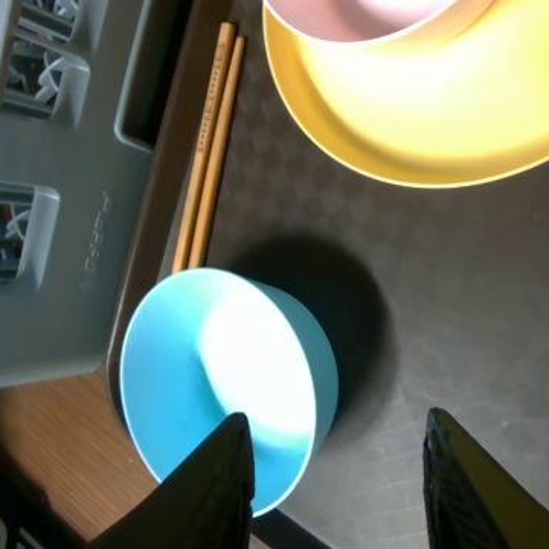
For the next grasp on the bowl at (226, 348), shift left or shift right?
Left, as far as I can tell.
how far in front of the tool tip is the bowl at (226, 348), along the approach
Roughly 17 centimeters.
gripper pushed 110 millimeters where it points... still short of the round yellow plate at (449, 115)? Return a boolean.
true
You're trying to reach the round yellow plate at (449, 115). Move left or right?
From what I can see, right.
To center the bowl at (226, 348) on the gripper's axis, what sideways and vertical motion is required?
The gripper should go 6 centimeters left and 9 centimeters down.
